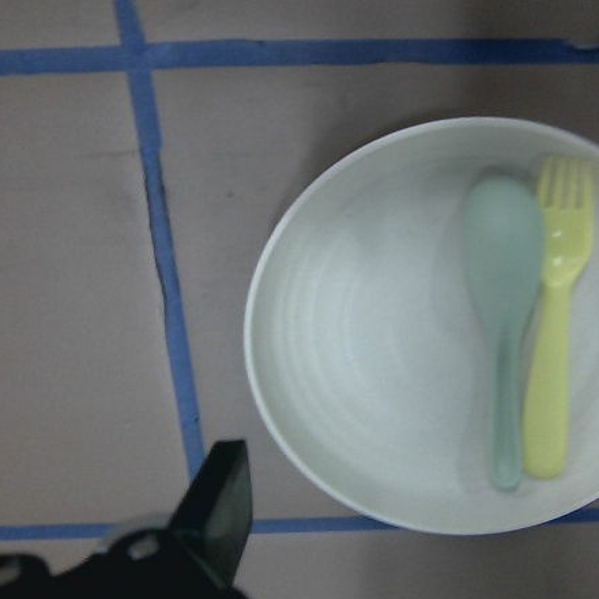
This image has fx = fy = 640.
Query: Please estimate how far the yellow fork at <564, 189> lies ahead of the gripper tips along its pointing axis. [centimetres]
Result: 12.0 cm in the pointing direction.
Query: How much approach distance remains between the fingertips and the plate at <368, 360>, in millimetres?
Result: 148 mm in the pointing direction.
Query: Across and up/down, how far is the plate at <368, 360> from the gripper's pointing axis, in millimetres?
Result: Move 24 mm left and 21 mm down.
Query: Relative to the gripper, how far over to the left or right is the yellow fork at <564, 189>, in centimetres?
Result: It comes to 5.9 cm right.
